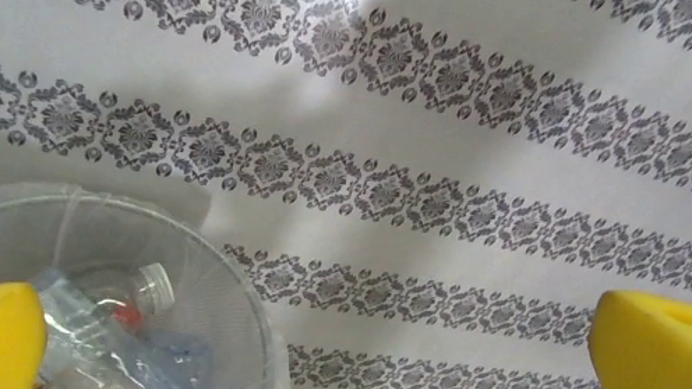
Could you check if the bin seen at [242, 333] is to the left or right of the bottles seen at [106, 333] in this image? right
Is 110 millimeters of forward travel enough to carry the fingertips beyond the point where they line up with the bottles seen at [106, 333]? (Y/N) N
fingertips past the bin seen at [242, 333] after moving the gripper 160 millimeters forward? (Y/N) N
